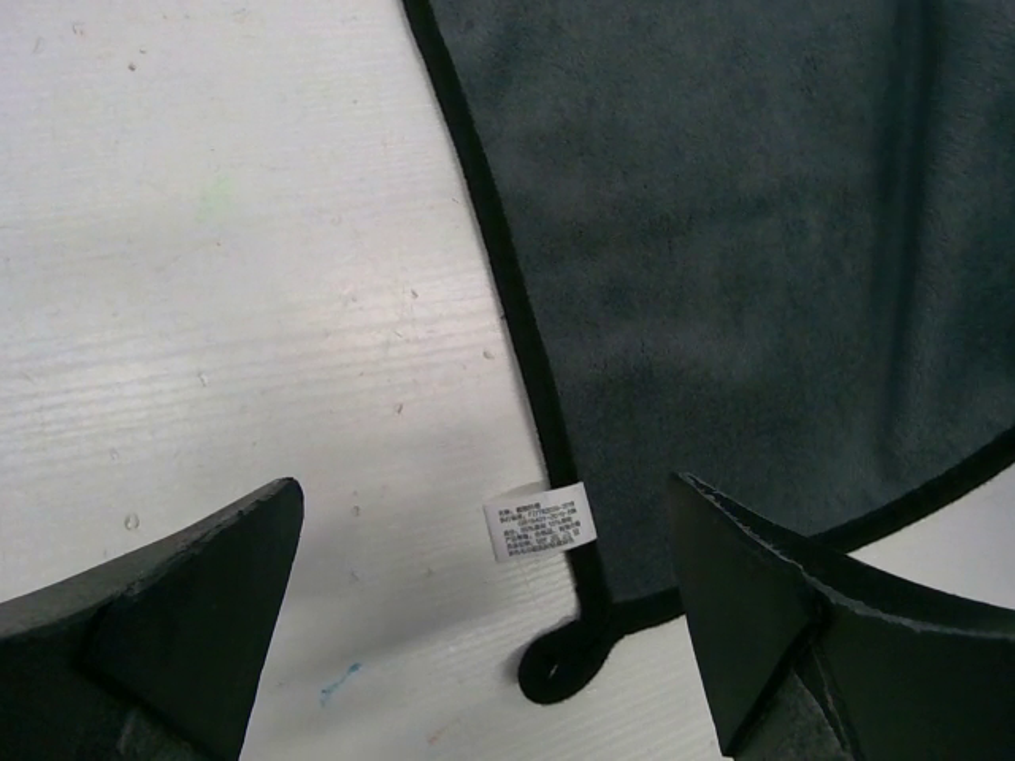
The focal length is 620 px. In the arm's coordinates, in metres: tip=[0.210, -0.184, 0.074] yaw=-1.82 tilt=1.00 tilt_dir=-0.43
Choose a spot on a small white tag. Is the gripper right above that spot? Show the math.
Small white tag: pixel (544, 522)
Going straight down, the gripper lands at: (441, 482)
Offset right in the picture ≈ 0.038 m
Offset up in the picture ≈ -0.014 m
Picture right, in the arm's axes = (cos(yaw), sin(yaw)) = (cos(-1.82), sin(-1.82)) = (-0.247, -0.969)
Picture up, in the arm's axes = (-sin(yaw), cos(yaw)) = (0.969, -0.247)
Move = offset right × picture right + offset up × picture up = 0.038 × (-0.247, -0.969) + (-0.014) × (0.969, -0.247) = (-0.023, -0.033) m
Goal = tip + move = (0.210, -0.184) + (-0.023, -0.033) = (0.187, -0.217) m
Distance to move = √((-0.023)² + (-0.033)²) = 0.040 m
Lined up (within 0.02 m)? 0.040 ≥ 0.02, so no
